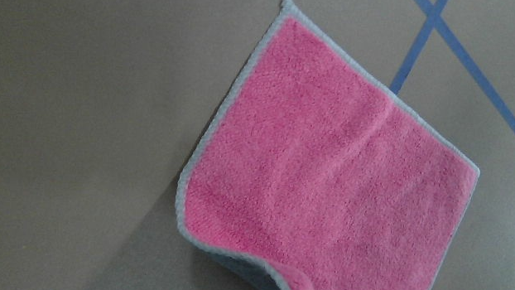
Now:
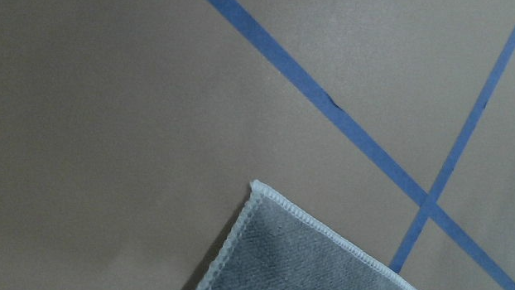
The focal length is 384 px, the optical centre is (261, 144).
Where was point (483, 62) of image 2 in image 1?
out of view
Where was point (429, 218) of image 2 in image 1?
[434, 28]
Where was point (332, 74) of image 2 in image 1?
out of view
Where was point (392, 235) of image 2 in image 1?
[403, 38]
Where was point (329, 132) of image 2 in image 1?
out of view
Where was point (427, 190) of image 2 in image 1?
[433, 2]
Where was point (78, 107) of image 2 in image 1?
out of view
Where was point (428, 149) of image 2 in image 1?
out of view
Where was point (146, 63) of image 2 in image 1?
out of view
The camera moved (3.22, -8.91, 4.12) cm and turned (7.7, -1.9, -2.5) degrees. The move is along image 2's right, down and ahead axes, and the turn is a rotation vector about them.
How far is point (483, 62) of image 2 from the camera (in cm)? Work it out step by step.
In image 1: out of view, so can't triangulate
Depth by eye ≈ 26.6 cm
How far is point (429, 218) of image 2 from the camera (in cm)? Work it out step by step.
In image 1: (434, 28)
Lens distortion: small
Corrected for the turn = (434, 28) rotated by (-7.7, 1.9, 2.5) degrees = (448, 89)
Disparity in y = 89 - 218 = -129 px
Pixels from centre = 89 - 144 = -55 px
Depth = (focal length · move down - pixels from centre · move ahead) / disparity = (384 · (-8.91) - (-55) · 4.12) / (-129) = (-3421.44 - (-226.6)) / (-129) = -3194.84 / (-129) = 24.8 cm
